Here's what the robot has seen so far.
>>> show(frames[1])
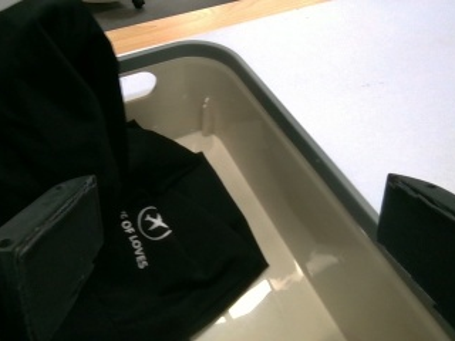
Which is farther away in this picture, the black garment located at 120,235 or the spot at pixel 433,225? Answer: The black garment located at 120,235
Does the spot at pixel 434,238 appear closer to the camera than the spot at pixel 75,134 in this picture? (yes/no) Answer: Yes
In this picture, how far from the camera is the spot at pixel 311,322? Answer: 7.8 in
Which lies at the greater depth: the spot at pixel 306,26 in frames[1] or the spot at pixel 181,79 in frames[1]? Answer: The spot at pixel 306,26 in frames[1]
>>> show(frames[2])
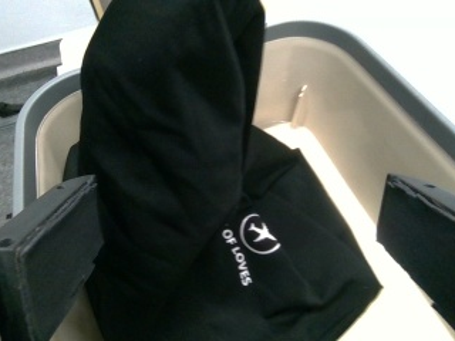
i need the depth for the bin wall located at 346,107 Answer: 8.2 in
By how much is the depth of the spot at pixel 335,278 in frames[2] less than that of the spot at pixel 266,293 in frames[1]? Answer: 1.5 in
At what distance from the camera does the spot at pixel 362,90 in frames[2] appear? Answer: 7.5 in
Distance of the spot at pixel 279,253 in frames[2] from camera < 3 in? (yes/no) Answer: No
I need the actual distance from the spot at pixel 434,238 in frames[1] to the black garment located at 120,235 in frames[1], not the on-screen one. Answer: 6.3 in
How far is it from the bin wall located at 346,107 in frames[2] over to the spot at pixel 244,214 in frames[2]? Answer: 4.0 in
